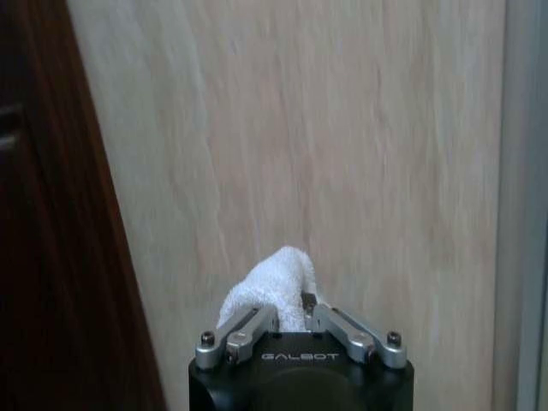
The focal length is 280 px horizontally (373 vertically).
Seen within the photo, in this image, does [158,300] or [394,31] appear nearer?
[394,31]

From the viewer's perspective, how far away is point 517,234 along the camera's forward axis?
1.066 feet

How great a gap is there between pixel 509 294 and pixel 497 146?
0.456 ft

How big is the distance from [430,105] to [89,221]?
1.462ft

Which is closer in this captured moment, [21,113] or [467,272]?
[467,272]

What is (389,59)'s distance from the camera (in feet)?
1.07

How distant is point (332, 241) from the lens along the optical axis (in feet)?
1.21

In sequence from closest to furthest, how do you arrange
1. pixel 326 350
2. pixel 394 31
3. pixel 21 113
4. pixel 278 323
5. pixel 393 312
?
pixel 326 350
pixel 278 323
pixel 394 31
pixel 393 312
pixel 21 113

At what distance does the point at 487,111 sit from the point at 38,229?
0.71 m

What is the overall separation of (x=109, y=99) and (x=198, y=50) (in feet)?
0.42

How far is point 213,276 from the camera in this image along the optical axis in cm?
39.0

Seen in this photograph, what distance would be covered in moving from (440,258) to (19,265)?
717 mm

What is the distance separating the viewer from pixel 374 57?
0.33 metres

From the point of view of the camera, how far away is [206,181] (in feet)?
1.20

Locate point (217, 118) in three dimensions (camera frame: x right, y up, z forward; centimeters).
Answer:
(-7.3, 8.7, 35.0)

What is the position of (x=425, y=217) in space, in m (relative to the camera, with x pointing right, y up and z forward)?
(0.192, -0.006, 0.355)

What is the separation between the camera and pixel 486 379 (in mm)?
387

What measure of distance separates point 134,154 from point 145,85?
0.227 ft

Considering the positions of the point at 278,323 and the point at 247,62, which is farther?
the point at 247,62

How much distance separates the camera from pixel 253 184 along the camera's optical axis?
36.2 cm

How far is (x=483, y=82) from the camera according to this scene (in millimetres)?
322

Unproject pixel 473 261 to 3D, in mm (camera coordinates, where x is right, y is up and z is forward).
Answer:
(258, -50, 360)

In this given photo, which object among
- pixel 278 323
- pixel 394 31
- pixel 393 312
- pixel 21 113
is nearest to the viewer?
pixel 278 323
